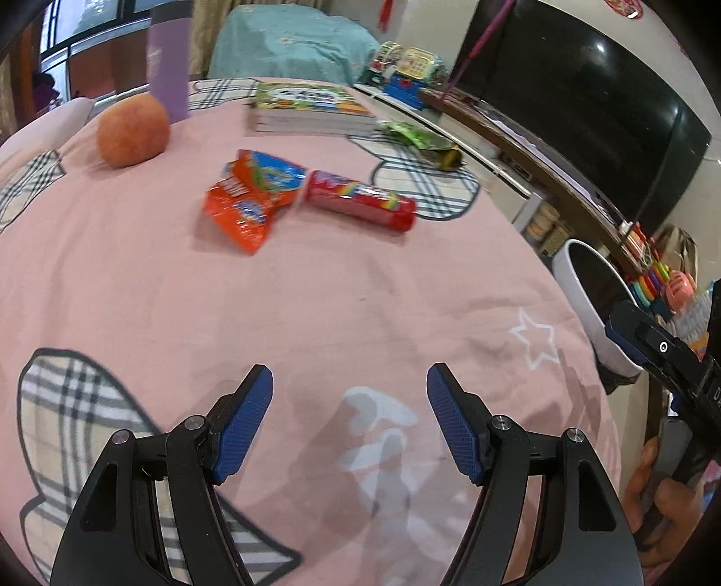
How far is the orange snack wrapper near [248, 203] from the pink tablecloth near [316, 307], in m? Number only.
0.091
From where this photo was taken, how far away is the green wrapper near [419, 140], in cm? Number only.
32.2
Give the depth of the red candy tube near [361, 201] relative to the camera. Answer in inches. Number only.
8.0
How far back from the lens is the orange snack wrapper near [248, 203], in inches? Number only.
7.2
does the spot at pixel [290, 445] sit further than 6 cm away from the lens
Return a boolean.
True
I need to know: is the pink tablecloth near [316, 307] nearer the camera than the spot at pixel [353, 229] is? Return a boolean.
True
